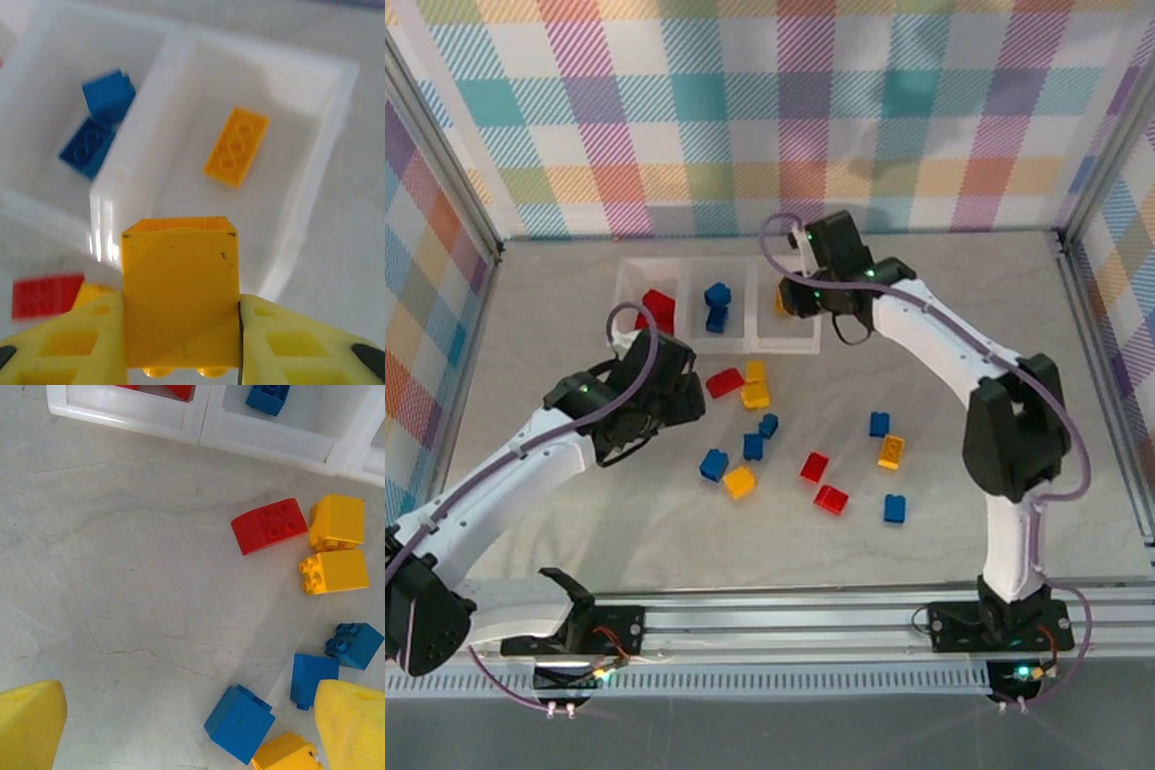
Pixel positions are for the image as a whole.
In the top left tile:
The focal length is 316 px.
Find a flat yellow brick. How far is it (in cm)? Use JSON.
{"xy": [237, 146], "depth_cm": 25.8}
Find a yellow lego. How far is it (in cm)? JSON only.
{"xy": [180, 290], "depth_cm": 8.6}
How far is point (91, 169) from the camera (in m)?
0.271
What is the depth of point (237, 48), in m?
0.219
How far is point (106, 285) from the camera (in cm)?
26.0
